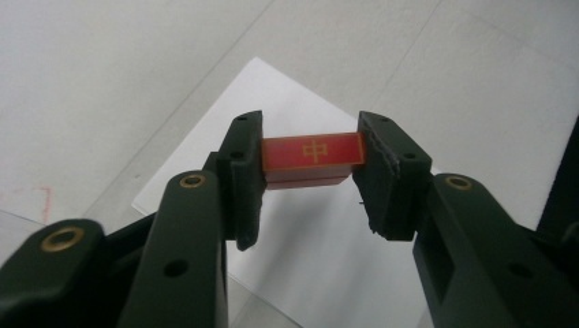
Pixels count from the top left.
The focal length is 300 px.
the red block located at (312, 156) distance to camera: 9.9 cm
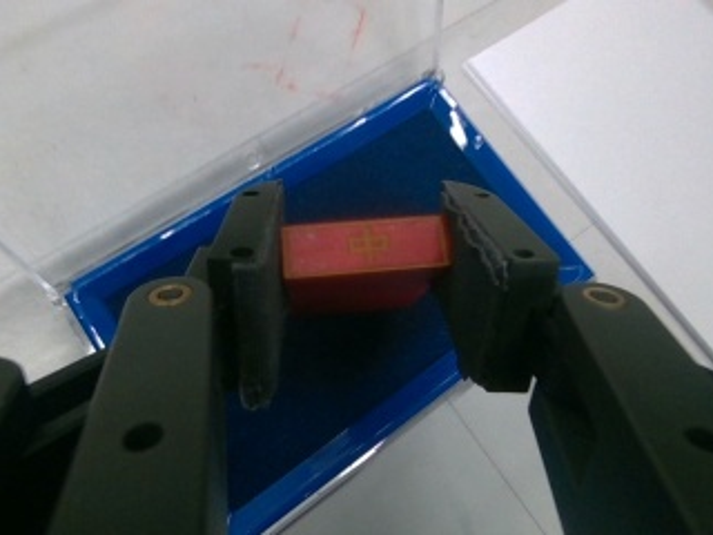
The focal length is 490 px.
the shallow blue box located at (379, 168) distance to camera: 15.2 cm
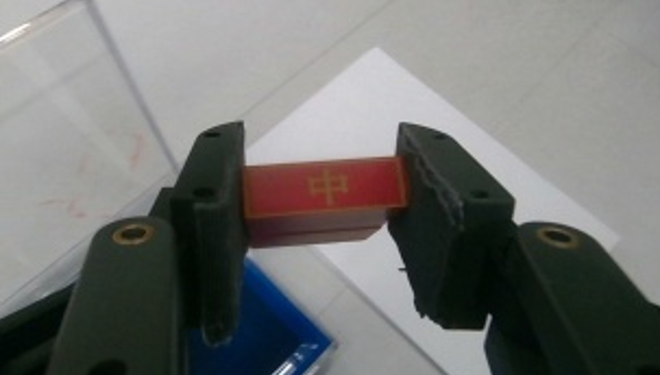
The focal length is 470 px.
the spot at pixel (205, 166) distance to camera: 9.0 cm
